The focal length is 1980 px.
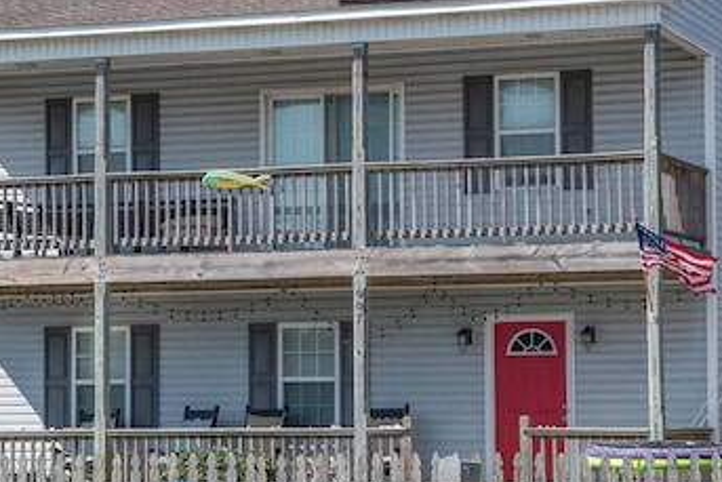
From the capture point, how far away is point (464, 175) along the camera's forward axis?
25040 millimetres

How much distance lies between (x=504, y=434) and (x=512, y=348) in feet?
3.74

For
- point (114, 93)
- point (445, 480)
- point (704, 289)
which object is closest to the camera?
point (445, 480)

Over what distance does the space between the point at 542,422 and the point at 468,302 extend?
6.16 feet

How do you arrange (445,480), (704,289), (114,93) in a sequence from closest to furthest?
(445,480), (704,289), (114,93)

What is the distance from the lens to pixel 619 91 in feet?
83.6

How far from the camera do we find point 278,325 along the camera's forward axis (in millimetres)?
27102

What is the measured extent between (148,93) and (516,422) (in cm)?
688

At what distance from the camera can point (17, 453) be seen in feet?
88.0

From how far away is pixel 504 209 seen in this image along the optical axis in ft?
75.1

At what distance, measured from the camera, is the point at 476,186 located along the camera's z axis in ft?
82.7

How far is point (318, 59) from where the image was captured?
26.7 metres

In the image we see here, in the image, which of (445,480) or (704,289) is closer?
(445,480)

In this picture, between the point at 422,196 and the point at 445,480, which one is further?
the point at 422,196

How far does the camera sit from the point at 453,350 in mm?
26266

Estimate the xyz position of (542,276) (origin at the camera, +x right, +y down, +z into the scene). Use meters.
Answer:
(2.27, 0.45, 24.77)

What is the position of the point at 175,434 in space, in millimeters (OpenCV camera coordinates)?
(-2212, 2313, 23610)

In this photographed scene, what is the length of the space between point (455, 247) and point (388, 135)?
132 inches

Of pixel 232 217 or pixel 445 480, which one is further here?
pixel 232 217

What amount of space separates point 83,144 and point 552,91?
6.73 m

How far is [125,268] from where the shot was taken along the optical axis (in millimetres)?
24419

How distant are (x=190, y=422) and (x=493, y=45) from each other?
707 centimetres

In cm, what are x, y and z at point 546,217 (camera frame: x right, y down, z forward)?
(225, -28, 2401)
